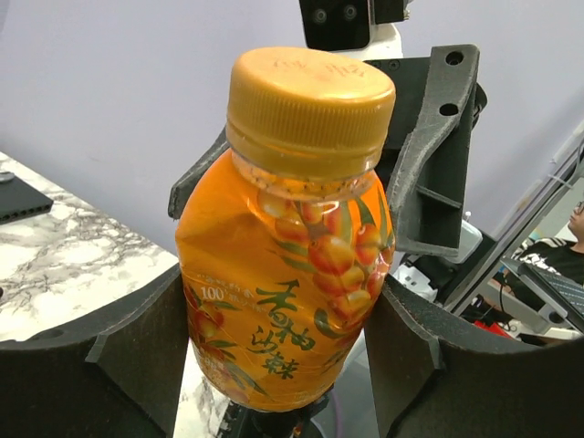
Looking at the surface at <467, 368> and the surface at <156, 187>, the one further back is the surface at <156, 187>.
The camera's distance to the surface at <290, 218> comes out to 9.0 cm.
The depth of the surface at <207, 255> is 10.1 cm.
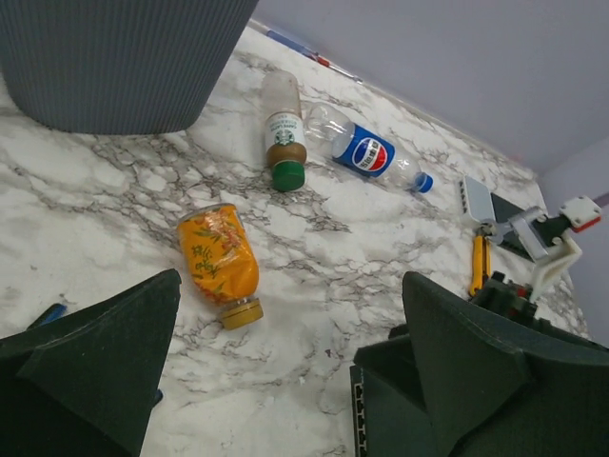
Looking at the surface at <56, 51> and the surface at <245, 127>, the one further back is the surface at <245, 127>.
The camera's distance to the surface at <371, 18> comes out to 62.0 cm.
The depth of the surface at <351, 149> is 52.6 cm.
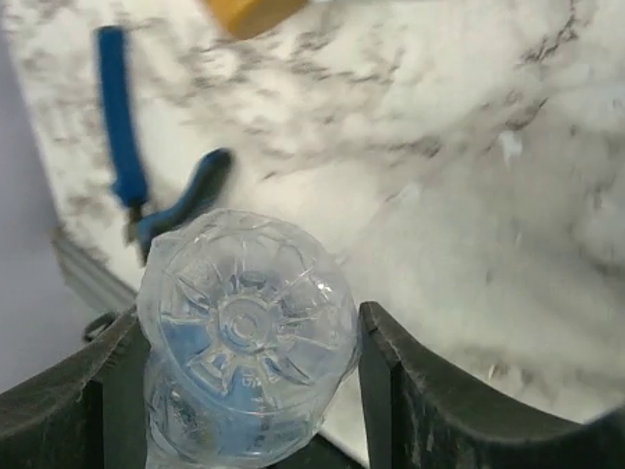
Looking at the surface at <202, 21> and the surface at <339, 49>, the one further back is the surface at <202, 21>.
The camera's distance to the surface at <404, 323> comes out to 21.3 cm.
The depth of the surface at <609, 261> is 14.5 cm.
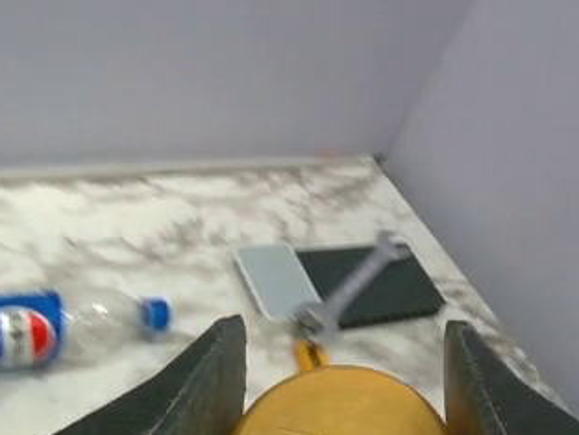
Looking at the surface at <313, 143> and the surface at <104, 260>, the one further back is the surface at <313, 143>.
The camera's distance to the surface at <307, 204> comes out to 90.9 cm.
The depth of the surface at <494, 171> is 91.2 cm.
